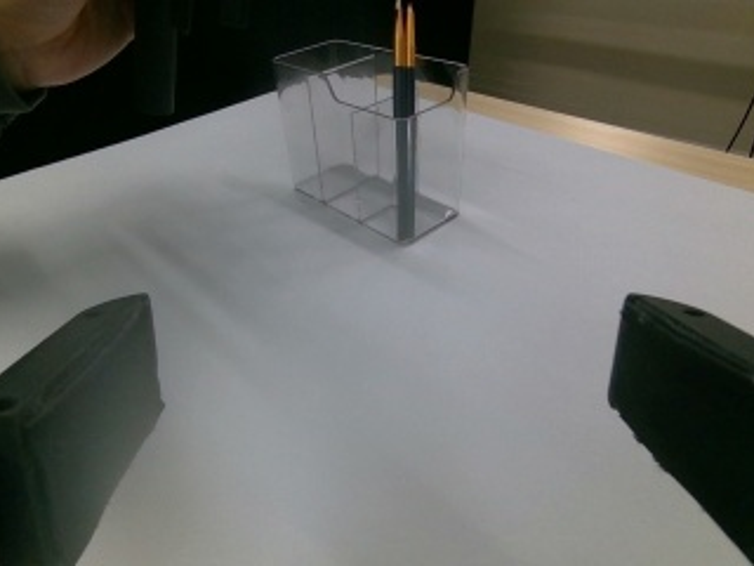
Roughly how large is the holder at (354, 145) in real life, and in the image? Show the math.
Real span ≈ 12.2 cm
Edges: (362, 223), (372, 48)
Span in the image = √((372 − 362)² + (223 − 48)²) = 175 px
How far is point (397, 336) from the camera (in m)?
0.271
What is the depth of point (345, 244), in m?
0.344
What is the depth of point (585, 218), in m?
0.339
